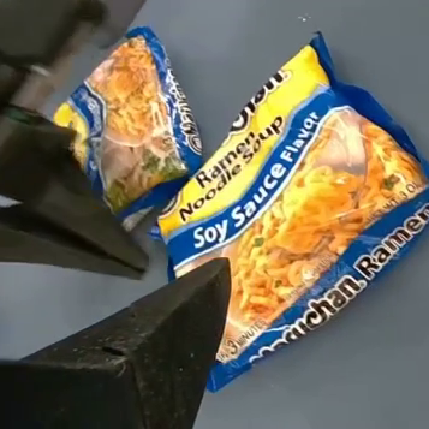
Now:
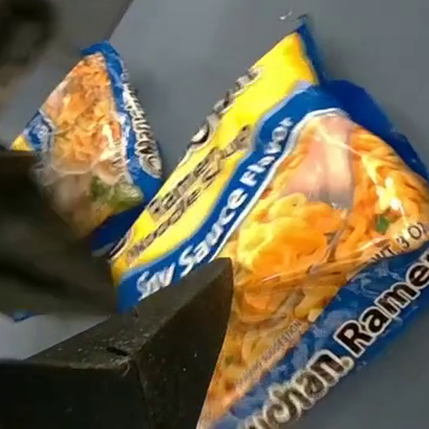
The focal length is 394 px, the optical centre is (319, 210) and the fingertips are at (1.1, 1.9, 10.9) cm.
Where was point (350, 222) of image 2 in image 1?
[367, 184]
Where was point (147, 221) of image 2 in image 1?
[195, 187]
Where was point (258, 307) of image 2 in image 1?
[303, 245]
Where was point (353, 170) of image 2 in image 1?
[366, 149]
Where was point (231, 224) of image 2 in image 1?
[274, 189]
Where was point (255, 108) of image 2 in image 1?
[285, 103]
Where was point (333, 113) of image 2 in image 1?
[347, 109]
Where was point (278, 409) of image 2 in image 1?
[313, 316]
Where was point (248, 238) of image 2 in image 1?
[291, 198]
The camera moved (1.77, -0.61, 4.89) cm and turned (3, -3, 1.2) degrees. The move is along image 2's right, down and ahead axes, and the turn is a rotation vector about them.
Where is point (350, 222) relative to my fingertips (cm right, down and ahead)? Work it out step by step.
In image 1: (367, 184)
Lens distortion: small
With the camera's turn undone = (367, 184) rotated by (-3, 3, -1.2) degrees = (388, 203)
Disparity in x = 388 - 350 = 38 px
Pixels from centre = 388 - 319 = 69 px
Depth = (focal length * move right - pixels from centre * move ahead) / disparity = (394 * 1.77 - 69 * 4.89) / 38 = (697.38 - 337.41) / 38 = 359.97 / 38 = 9.5 cm
Right of the camera = (x - centre x) * depth / focal length = (350 - 319) * 9.5 / 394 = 0.7 cm
Down from the camera = (y - centre y) * depth / focal length = (222 - 210) * 9.5 / 394 = 0.3 cm
Offset = (right, down, depth) - fingertips = (0.7, 0.3, 9.5) - (1.1, 1.9, 10.9) = (-0.4, -1.6, -1.4) cm
Between the fingers? no
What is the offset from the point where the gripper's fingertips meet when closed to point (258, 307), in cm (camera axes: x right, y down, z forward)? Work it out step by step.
In image 1: (303, 245)
Lens distortion: small
With the camera's turn undone = (303, 245) rotated by (-3, 3, -1.2) degrees = (325, 266)
Disparity in x = 325 - 258 = 67 px
Pixels from centre = 325 - 319 = 6 px
Depth = (focal length * move right - pixels from centre * move ahead) / disparity = (394 * 1.77 - 6 * 4.89) / 67 = (697.38 - 29.34) / 67 = 668.04 / 67 = 10.0 cm
Right of the camera = (x - centre x) * depth / focal length = (258 - 319) * 10.0 / 394 = -1.5 cm
Down from the camera = (y - centre y) * depth / focal length = (307 - 210) * 10.0 / 394 = 2.5 cm
Offset = (right, down, depth) - fingertips = (-1.5, 2.5, 10.0) - (1.1, 1.9, 10.9) = (-2.6, 0.6, -0.9) cm
Between the fingers? maybe
